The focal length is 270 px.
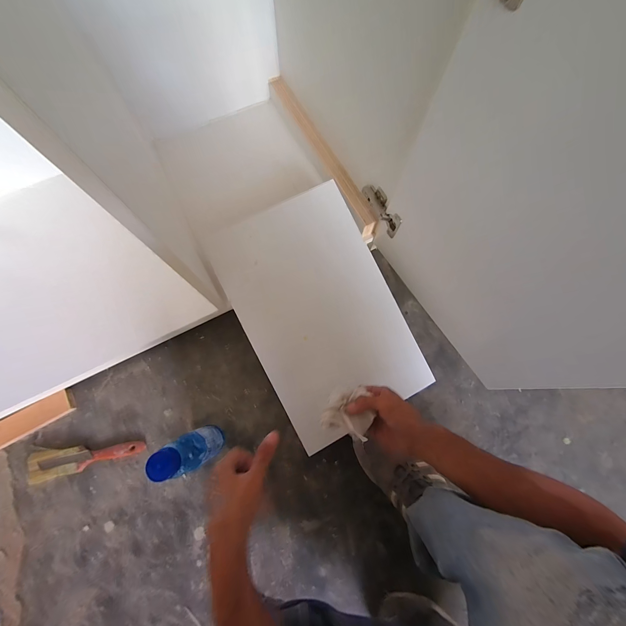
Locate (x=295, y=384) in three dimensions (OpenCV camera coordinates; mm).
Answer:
(-36, 145, 539)

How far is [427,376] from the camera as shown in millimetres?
567

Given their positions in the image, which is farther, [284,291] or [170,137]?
[170,137]

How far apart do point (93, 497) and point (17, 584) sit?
0.560ft

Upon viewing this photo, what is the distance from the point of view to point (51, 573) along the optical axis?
0.499 meters

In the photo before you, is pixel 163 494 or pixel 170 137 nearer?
pixel 163 494

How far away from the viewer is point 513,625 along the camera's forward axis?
163mm

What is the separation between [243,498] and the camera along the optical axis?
33.1cm

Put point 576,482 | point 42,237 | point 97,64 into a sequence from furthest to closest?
point 42,237 > point 576,482 > point 97,64

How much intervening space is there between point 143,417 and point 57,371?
0.438 metres

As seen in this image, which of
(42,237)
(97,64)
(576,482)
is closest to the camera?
(97,64)

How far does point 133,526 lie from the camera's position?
51.9 centimetres

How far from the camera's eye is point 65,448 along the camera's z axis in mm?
541

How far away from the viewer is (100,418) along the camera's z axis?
1.872ft

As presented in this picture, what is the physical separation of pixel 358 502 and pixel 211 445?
313 mm

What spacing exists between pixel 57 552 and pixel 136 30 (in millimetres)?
991

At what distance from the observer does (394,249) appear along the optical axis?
1.884ft

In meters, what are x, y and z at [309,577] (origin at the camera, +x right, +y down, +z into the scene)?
(-0.007, 0.497, 0.503)

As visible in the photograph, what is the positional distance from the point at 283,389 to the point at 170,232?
16.36 inches

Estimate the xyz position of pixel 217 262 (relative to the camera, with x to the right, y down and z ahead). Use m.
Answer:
(-0.189, -0.101, 0.529)

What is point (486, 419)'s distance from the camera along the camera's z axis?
1.903 ft

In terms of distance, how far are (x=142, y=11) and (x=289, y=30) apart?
0.280 meters
